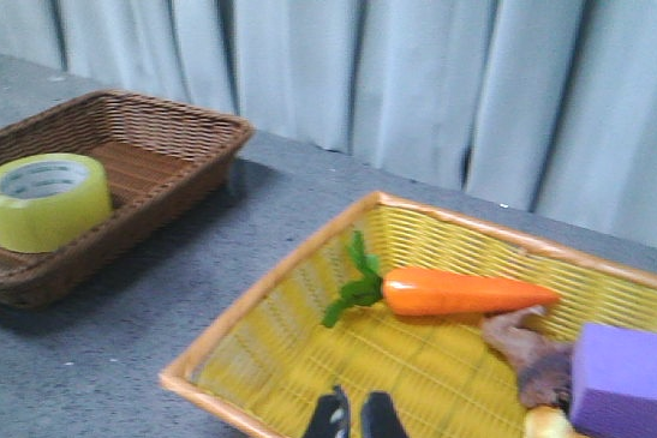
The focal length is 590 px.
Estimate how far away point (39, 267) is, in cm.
45.4
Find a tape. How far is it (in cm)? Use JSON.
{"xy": [73, 195], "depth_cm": 54.0}
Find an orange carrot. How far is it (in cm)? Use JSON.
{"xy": [412, 291], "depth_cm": 47.8}
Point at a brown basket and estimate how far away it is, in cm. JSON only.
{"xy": [165, 150], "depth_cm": 71.8}
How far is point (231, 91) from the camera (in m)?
0.803
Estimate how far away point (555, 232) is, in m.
0.635
